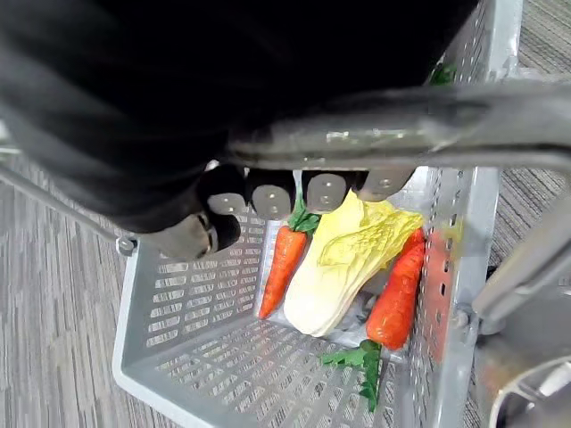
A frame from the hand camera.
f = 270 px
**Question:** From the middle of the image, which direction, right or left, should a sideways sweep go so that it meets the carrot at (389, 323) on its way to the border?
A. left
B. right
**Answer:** B

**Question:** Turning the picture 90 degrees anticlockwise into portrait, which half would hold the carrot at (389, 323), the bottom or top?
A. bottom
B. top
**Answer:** B

